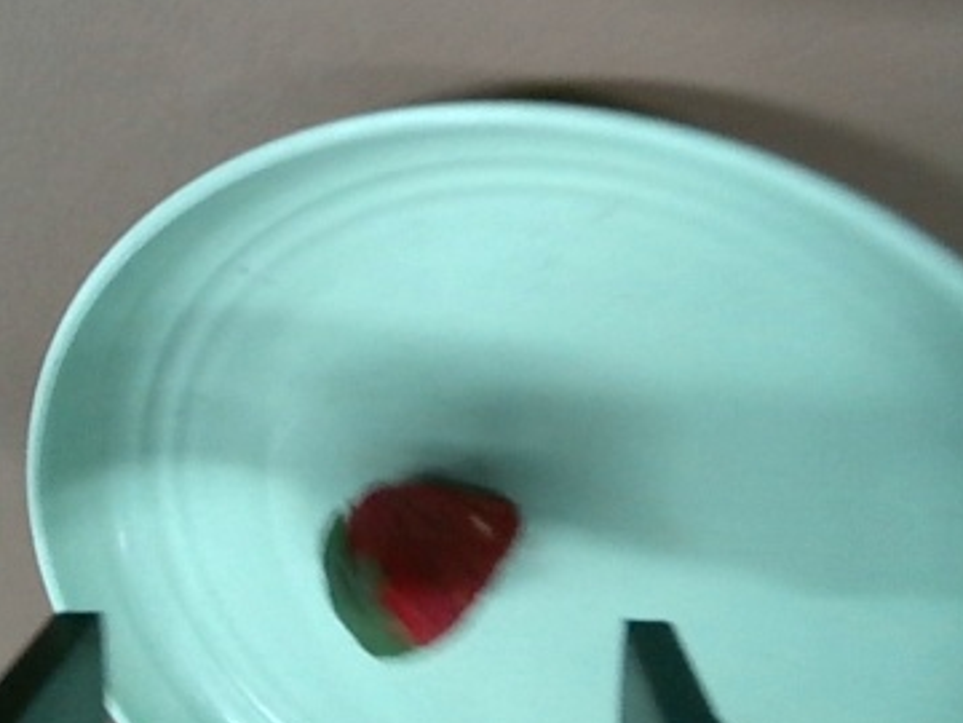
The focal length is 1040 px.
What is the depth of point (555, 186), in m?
0.167
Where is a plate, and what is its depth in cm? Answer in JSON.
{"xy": [766, 427], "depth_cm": 17.8}
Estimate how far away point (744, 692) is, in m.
0.203
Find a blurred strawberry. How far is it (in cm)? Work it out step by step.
Position in the image: (421, 563)
Opposite edges: (346, 624), (480, 489)
Size in pixels = √((480 - 346)² + (624 - 489)²) = 190 px
Physical size ≈ 3.5 cm
Distance from the camera = focal length · physical size / size in pixels = 1040 · 3.5 / 190 = 19.2 cm
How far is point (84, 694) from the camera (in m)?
0.145
